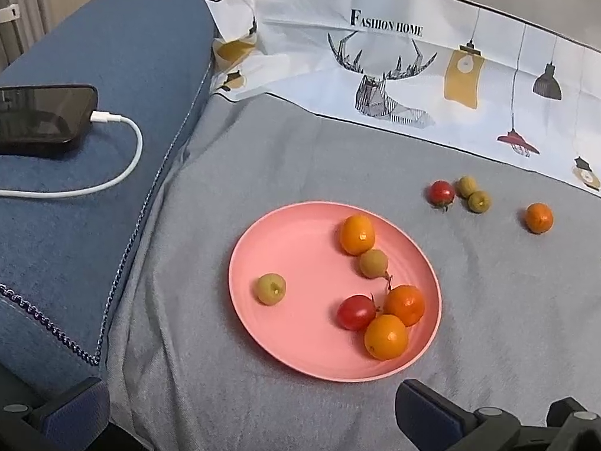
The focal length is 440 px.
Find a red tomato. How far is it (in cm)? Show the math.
Location: (356, 311)
Edges: (346, 329), (366, 296)
Size in the image = √((366 - 346)² + (329 - 296)²) = 39 px
Physical size ≈ 3.3 cm
Depth = focal length · physical size / size in the image = 440 · 3.3 / 39 = 37.2 cm
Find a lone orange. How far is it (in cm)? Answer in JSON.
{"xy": [539, 217], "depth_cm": 45.9}
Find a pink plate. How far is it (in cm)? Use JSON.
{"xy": [303, 254], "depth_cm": 42.6}
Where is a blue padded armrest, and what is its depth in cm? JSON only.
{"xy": [31, 236], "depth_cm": 25.4}
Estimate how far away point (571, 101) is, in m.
0.584
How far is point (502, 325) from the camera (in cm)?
39.2
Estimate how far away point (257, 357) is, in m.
0.358
